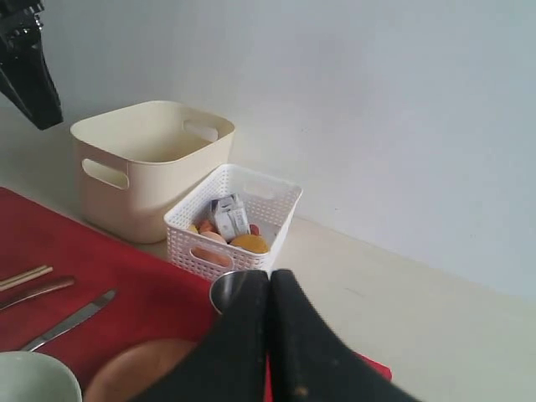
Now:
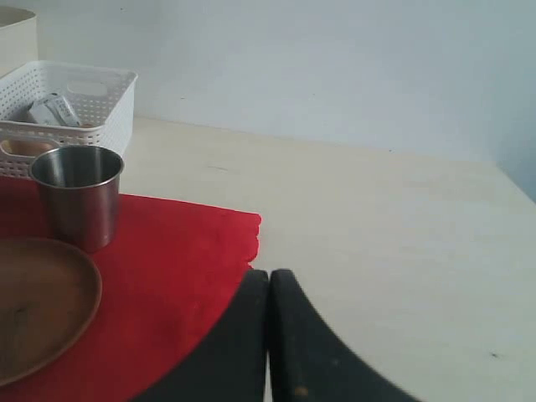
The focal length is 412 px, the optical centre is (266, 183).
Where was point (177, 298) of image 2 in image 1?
out of view
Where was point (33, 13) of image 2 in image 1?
[233, 125]
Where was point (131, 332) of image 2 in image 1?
out of view
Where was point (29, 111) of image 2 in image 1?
[214, 215]
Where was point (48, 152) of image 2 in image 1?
[224, 274]
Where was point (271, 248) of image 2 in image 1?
out of view
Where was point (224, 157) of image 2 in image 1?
[365, 280]
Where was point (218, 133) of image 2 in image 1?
[362, 248]
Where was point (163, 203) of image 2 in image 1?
hidden
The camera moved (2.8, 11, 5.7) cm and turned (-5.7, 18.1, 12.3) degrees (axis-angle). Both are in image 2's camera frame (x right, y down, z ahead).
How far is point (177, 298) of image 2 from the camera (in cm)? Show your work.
In image 1: out of view, so can't triangulate
Estimated depth ≈ 35.4 cm
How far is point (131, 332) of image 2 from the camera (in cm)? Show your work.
In image 1: out of view, so can't triangulate
Estimated depth ≈ 31.9 cm
